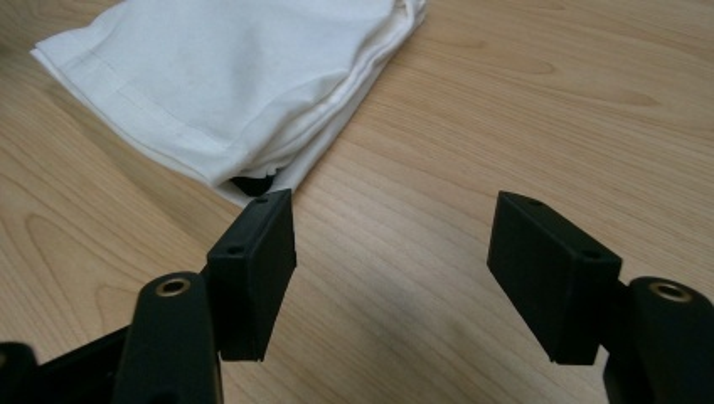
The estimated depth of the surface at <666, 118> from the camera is 175 millimetres.
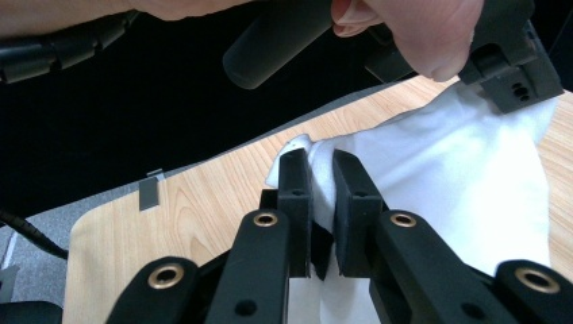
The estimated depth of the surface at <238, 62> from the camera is 138 millimetres.
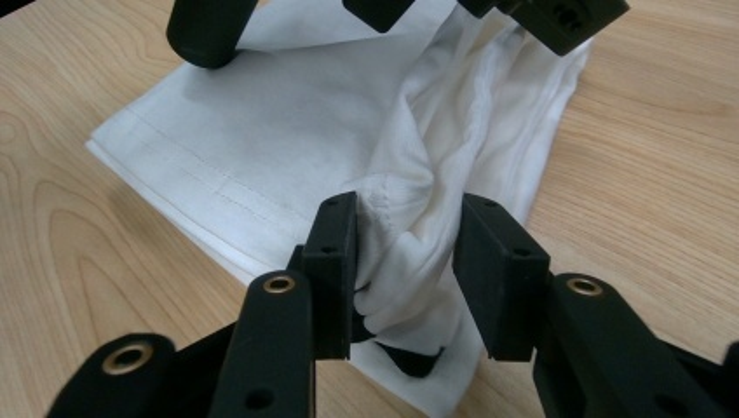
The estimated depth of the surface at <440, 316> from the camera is 99 millimetres.
